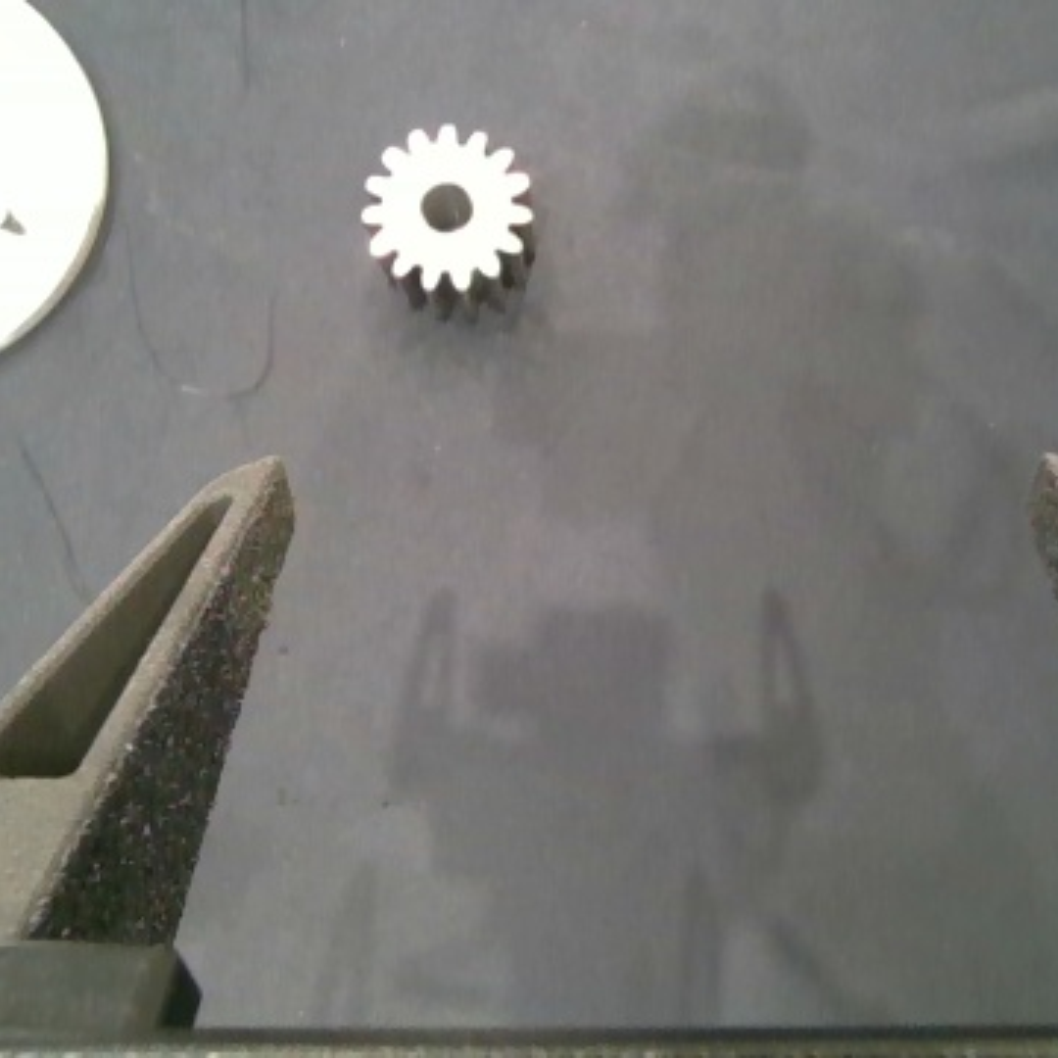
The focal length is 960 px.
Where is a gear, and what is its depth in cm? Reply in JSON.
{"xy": [451, 216], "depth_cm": 29.2}
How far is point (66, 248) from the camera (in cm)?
30.6
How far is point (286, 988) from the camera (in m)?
0.292
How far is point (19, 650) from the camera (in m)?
0.300
